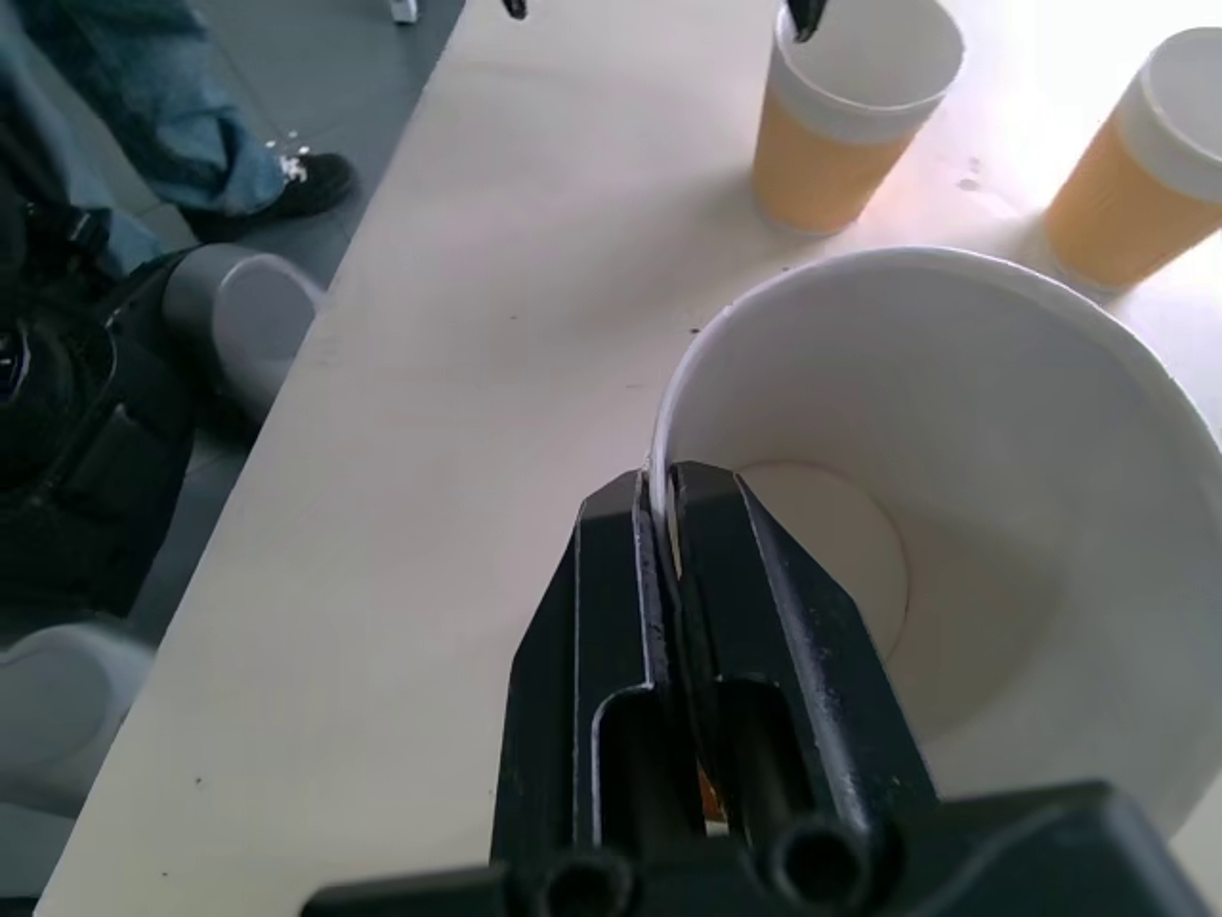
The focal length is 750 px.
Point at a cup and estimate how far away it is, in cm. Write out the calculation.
Position in the image: (850, 94)
Endpoints: (763, 99), (920, 124)
Size in pixels = sqrt((920 - 763)^2 + (124 - 99)^2) = 159 px
True size ≈ 6.0 cm
Distance = focal length * true size / size in pixels = 750 * 6.0 / 159 = 28.3 cm
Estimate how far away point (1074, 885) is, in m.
0.043
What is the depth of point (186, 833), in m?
0.234
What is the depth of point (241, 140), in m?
1.010
